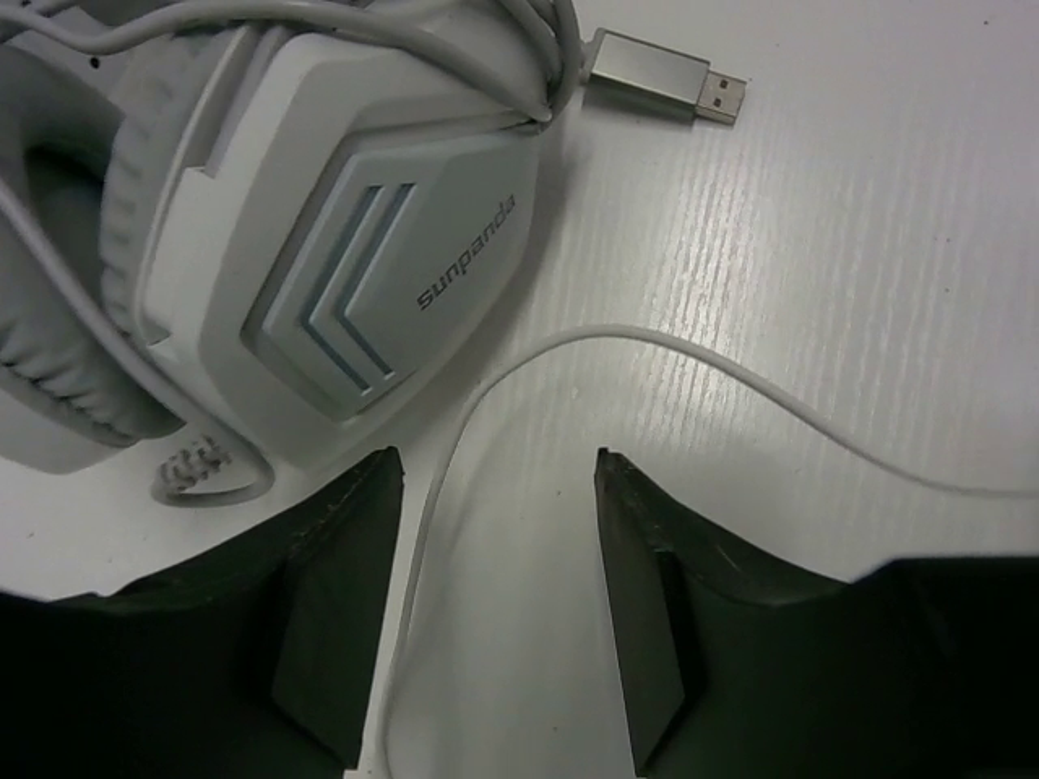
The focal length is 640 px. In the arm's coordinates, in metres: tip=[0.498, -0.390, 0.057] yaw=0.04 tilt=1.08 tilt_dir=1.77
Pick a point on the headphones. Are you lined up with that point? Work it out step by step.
Headphones: pixel (247, 255)
Where the gripper would land if it went straight down: (538, 477)
Offset right in the picture ≈ -0.030 m
Offset up in the picture ≈ 0.036 m
Picture right, in the arm's axes = (cos(yaw), sin(yaw)) = (cos(0.04), sin(0.04)) = (0.999, 0.040)
Picture up, in the arm's axes = (-sin(yaw), cos(yaw)) = (-0.040, 0.999)
Move = offset right · picture right + offset up · picture up = -0.030 · (0.999, 0.040) + 0.036 · (-0.040, 0.999) = (-0.031, 0.035) m
Goal = tip + move = (0.498, -0.390) + (-0.031, 0.035) = (0.467, -0.355) m
Distance to move = √((-0.031)² + 0.035²) = 0.047 m
Lined up (within 0.02 m)? 0.047 ≥ 0.02, so no
